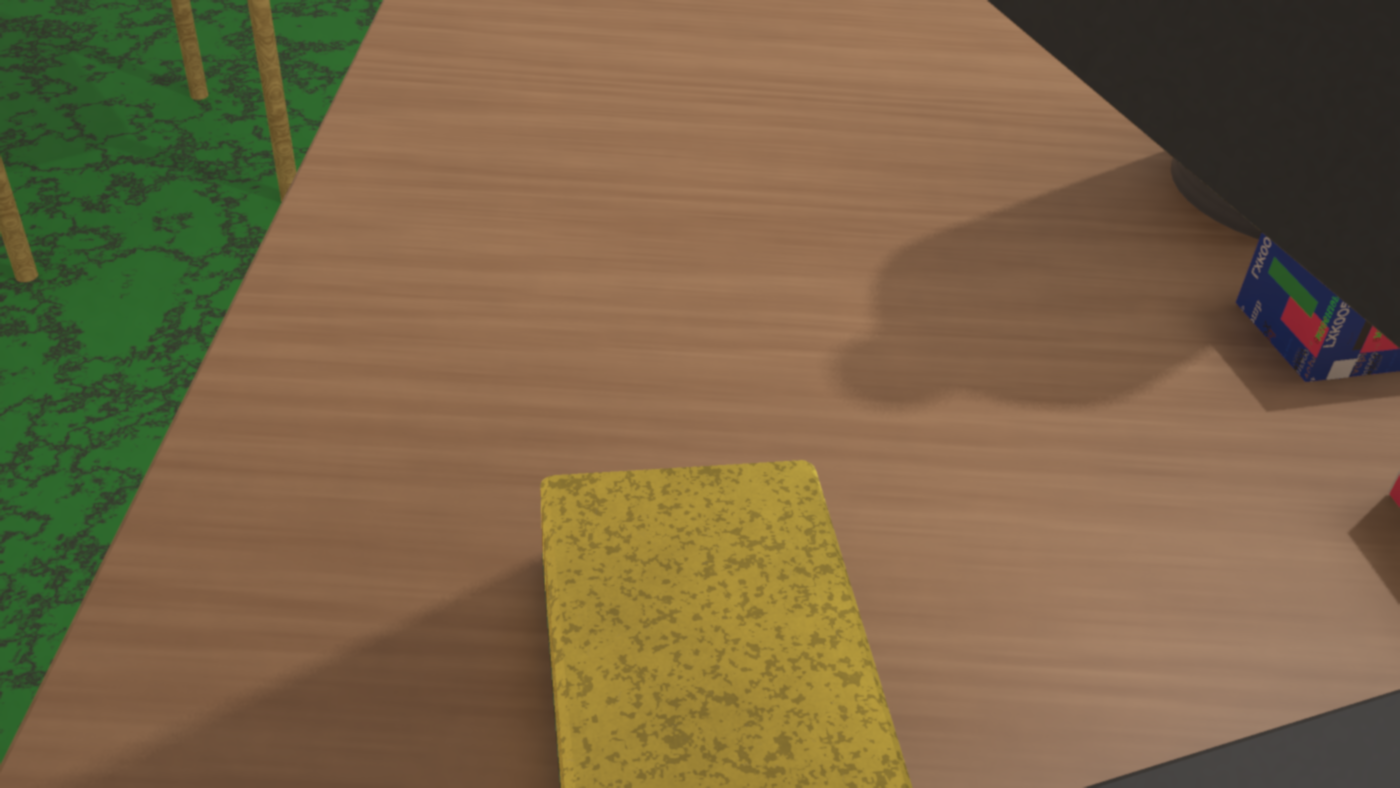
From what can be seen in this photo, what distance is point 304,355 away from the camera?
0.421m

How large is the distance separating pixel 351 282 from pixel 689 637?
0.683ft

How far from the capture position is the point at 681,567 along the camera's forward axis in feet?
1.046

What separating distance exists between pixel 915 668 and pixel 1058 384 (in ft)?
0.426

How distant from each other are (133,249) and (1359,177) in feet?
6.330

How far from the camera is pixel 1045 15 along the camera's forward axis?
319 mm

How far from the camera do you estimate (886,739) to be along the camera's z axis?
0.285 metres

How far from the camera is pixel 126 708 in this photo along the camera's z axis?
12.54 inches

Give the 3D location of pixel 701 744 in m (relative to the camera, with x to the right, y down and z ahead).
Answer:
(0.000, 0.073, 0.281)

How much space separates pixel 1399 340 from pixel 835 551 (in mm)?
134

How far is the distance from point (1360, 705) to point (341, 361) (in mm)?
297

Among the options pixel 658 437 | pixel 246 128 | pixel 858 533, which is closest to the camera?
pixel 858 533

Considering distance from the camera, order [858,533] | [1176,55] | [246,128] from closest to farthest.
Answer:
[1176,55] < [858,533] < [246,128]

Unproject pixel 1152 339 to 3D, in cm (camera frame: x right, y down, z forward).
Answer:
(15.0, -1.8, 45.1)

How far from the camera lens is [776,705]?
0.951ft

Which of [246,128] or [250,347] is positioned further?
[246,128]

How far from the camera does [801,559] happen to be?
0.323 metres

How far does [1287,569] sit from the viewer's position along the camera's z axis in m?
0.373

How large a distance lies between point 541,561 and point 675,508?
0.048 metres

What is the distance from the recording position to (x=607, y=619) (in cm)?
30.6

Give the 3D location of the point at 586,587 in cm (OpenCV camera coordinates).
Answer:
(-2.6, 4.4, 31.3)

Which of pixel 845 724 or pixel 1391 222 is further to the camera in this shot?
pixel 845 724
